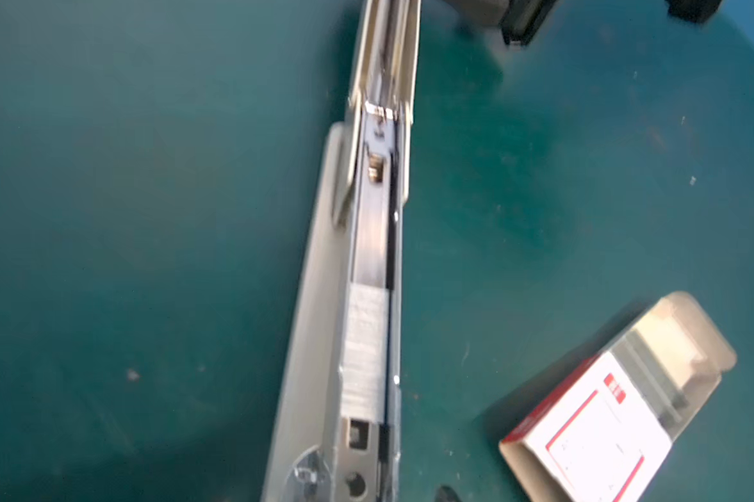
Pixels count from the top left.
> my fingertips and the silvery strip: how far apart?
1.3 in
> my fingertips and the white-and-red box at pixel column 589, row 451: how far apart?
3.9 in
